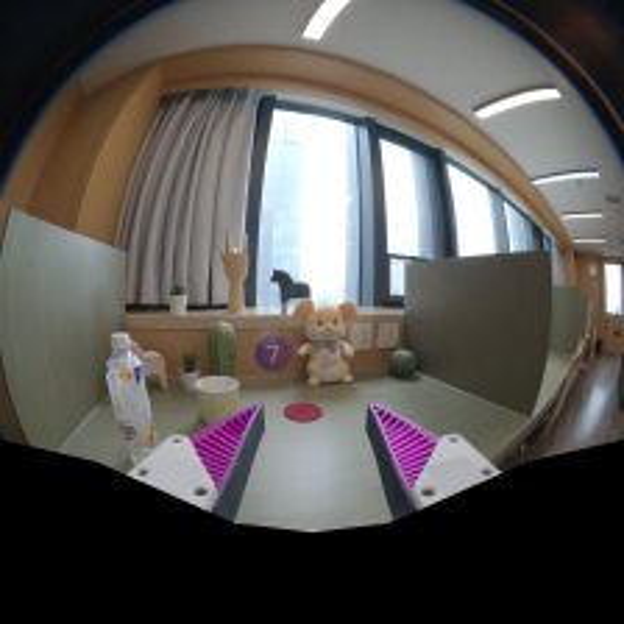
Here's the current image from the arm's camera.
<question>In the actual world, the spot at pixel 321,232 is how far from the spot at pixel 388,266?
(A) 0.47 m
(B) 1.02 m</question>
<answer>(A) 0.47 m</answer>
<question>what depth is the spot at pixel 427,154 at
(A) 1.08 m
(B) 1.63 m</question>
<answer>(B) 1.63 m</answer>
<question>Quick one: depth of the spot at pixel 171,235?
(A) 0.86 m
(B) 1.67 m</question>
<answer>(A) 0.86 m</answer>
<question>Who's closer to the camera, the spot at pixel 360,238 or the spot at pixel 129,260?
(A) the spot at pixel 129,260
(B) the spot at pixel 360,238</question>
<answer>(A) the spot at pixel 129,260</answer>
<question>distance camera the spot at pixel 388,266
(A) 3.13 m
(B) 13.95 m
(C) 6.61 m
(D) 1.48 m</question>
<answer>(D) 1.48 m</answer>
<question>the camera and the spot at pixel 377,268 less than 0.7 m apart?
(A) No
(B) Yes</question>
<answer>(A) No</answer>
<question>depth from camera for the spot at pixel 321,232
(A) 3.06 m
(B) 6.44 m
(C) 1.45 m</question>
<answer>(C) 1.45 m</answer>
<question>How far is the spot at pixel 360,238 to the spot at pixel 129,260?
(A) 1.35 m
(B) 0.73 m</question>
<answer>(A) 1.35 m</answer>
